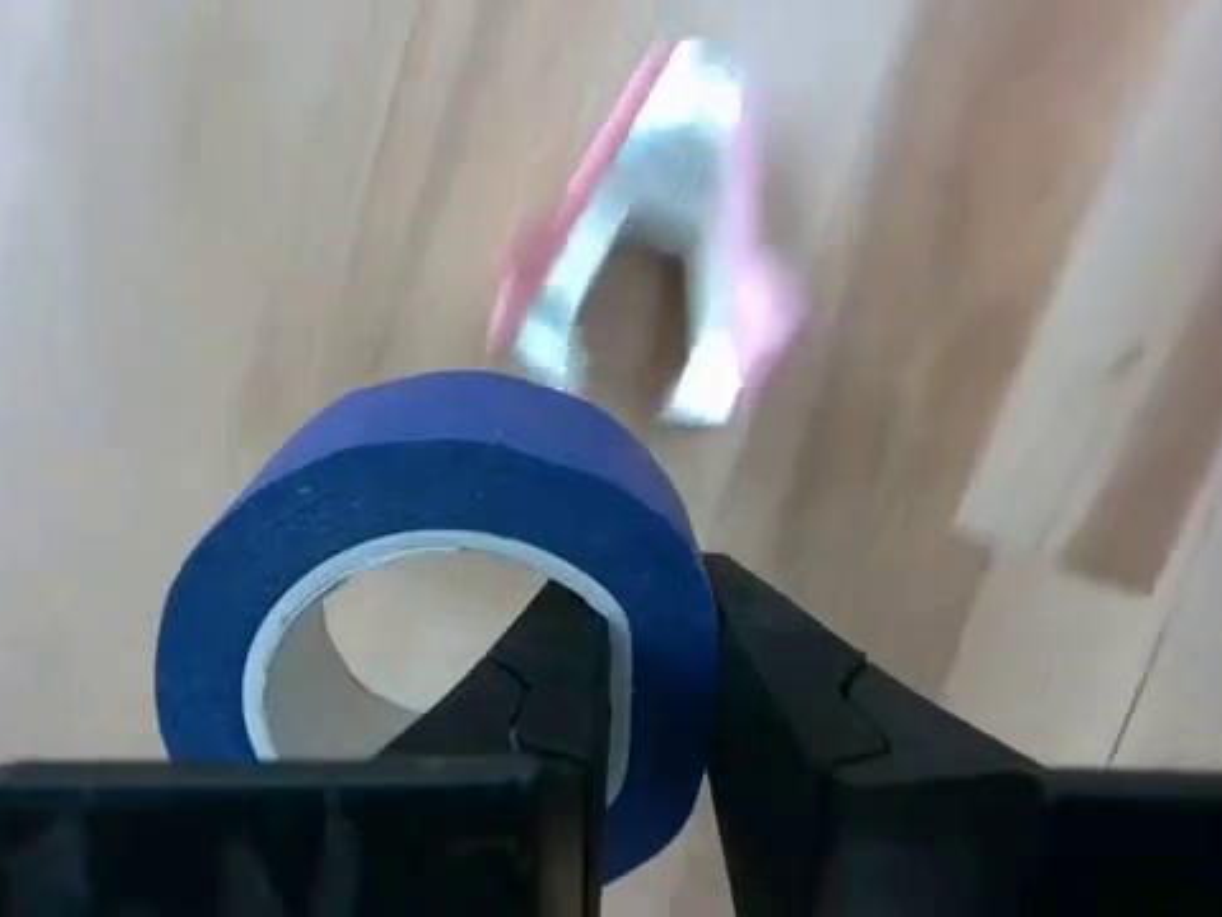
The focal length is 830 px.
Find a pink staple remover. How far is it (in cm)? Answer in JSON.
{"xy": [665, 179], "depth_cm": 13.4}
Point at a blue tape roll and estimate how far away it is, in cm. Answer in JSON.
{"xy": [474, 454], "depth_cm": 8.1}
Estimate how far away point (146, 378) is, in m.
0.146
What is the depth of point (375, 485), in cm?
8.2
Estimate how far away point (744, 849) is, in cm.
8.0
